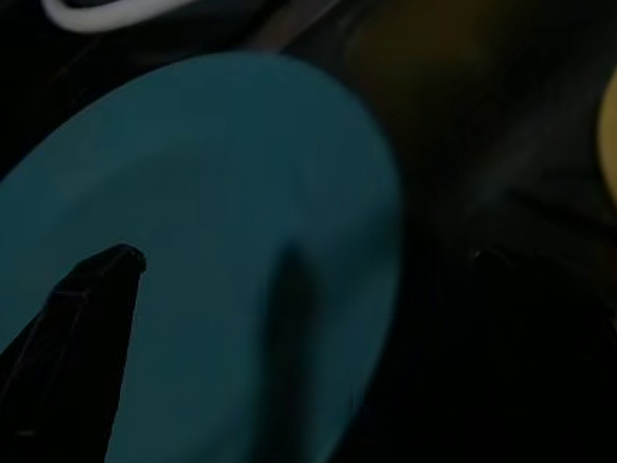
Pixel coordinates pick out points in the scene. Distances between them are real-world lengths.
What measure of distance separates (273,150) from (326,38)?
0.445ft

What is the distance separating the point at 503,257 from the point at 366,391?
0.170ft

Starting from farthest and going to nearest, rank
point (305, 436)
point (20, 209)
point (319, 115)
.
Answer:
point (20, 209) → point (319, 115) → point (305, 436)

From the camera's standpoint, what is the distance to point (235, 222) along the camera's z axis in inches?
8.01

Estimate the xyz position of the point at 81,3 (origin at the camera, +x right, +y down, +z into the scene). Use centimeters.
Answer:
(-11.5, -11.5, 27.9)

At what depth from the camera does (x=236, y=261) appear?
194 mm

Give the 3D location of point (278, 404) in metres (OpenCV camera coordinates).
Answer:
(-0.008, 0.045, 0.152)

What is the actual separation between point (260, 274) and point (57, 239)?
117 millimetres

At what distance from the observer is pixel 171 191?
231mm

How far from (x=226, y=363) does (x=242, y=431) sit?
2.3 centimetres

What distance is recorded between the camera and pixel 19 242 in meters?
0.254

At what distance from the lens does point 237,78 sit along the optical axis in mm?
223

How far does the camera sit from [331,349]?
150mm

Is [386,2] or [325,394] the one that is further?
[386,2]

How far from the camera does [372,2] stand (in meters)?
0.320

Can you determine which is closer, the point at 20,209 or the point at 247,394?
the point at 247,394

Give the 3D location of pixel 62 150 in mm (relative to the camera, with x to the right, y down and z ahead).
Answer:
(-116, -38, 264)

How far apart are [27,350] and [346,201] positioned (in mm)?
112

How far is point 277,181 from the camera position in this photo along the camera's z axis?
0.198 meters

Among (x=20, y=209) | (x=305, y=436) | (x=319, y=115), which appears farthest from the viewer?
(x=20, y=209)

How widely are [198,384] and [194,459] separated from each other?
0.072ft

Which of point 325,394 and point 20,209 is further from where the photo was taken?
point 20,209

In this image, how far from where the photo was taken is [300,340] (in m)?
0.160
